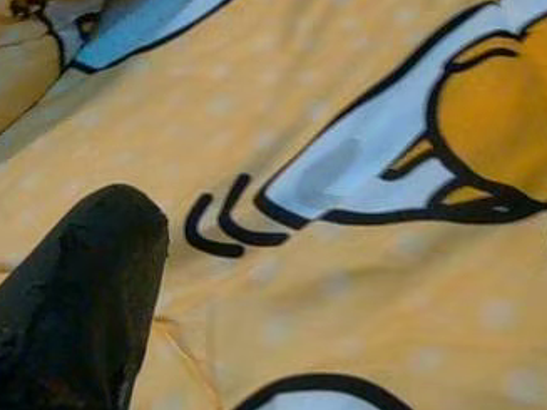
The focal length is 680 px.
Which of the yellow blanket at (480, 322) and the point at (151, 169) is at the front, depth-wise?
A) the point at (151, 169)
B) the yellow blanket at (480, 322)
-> B) the yellow blanket at (480, 322)
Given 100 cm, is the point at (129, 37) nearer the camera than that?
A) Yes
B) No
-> A) Yes
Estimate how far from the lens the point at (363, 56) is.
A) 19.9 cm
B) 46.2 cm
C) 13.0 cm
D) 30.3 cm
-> D) 30.3 cm
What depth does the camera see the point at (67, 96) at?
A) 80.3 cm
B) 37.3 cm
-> B) 37.3 cm
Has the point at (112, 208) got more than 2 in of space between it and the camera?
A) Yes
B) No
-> A) Yes
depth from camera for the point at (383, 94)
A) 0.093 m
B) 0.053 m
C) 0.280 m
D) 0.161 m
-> C) 0.280 m
